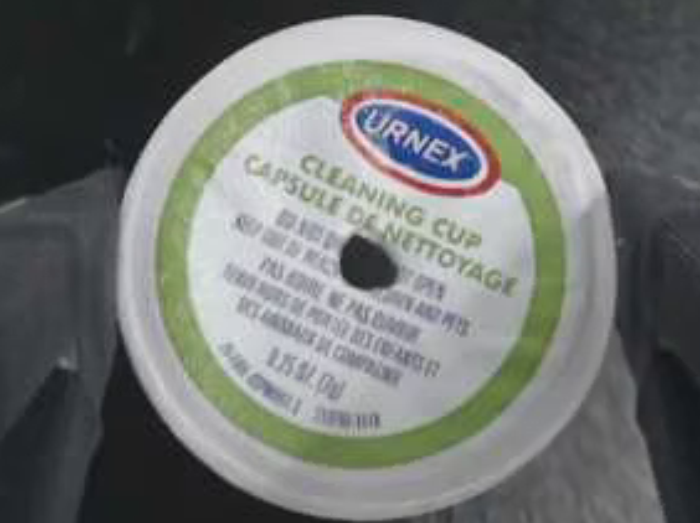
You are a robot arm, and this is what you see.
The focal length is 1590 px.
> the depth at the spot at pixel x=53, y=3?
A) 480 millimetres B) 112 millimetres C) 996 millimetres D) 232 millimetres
D)
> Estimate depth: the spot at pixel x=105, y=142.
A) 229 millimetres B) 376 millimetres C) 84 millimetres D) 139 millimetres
A)
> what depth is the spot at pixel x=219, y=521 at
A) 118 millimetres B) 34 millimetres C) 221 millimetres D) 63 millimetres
C)
